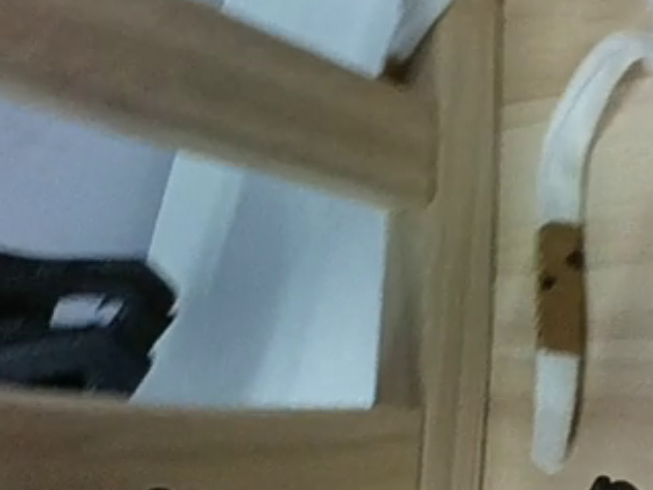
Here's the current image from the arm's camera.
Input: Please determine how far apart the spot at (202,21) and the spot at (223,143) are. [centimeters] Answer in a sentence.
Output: The real-world distance between the spot at (202,21) and the spot at (223,143) is approximately 2.3 cm.
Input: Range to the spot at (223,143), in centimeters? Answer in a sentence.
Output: From the viewpoint of this photo, the spot at (223,143) is 12.9 cm away.
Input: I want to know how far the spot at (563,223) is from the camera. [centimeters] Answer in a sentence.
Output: The z-distance from the camera to the spot at (563,223) is 16.1 cm.
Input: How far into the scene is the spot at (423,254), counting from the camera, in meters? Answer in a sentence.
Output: The estimated depth of the spot at (423,254) from the camera is 0.166 m.
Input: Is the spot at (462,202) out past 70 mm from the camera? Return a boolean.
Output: True
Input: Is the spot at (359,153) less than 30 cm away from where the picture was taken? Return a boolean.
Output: True
